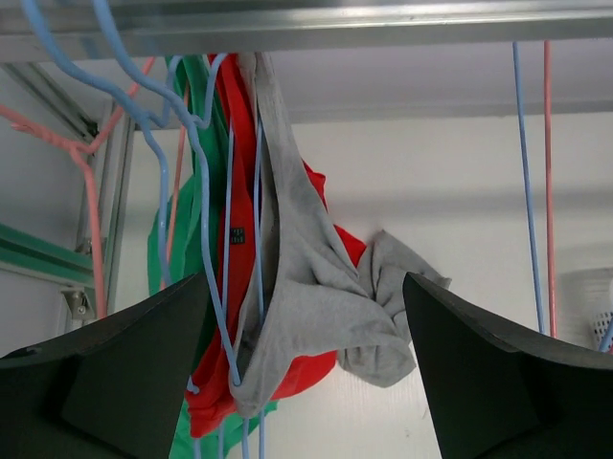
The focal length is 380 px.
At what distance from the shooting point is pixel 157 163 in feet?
2.077

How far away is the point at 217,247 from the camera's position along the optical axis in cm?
33.0

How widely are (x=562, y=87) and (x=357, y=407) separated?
25.08 inches

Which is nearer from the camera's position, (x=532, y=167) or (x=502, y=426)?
(x=502, y=426)

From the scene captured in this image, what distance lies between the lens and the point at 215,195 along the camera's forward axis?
1.106 feet

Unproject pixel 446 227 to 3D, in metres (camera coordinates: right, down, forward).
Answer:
(0.222, -0.013, 0.603)

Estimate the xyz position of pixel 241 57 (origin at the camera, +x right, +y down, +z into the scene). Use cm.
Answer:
(-5.1, -13.5, 28.4)

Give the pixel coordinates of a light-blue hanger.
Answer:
(214,288)

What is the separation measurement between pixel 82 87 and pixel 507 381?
2.326ft

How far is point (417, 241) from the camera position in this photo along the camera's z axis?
1.955ft

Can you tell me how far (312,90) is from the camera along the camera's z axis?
2.037 ft

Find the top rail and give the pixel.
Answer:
(306,27)

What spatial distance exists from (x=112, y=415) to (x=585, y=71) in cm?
79.2

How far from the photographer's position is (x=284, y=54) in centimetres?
54.6

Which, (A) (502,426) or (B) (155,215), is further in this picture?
(B) (155,215)

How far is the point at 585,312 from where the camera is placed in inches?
22.19

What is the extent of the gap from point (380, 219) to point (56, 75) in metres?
0.546

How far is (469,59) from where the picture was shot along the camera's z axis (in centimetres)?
57.3

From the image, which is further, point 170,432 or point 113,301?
point 113,301
